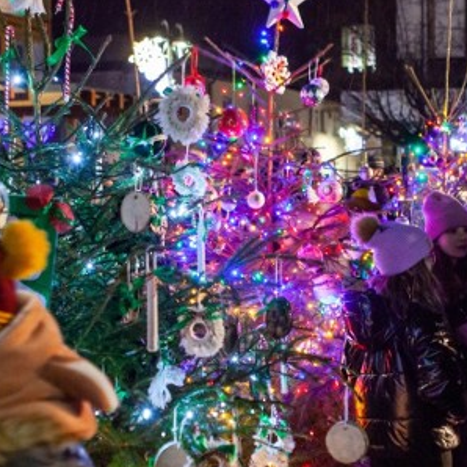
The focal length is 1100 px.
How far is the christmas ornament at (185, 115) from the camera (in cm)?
386.9
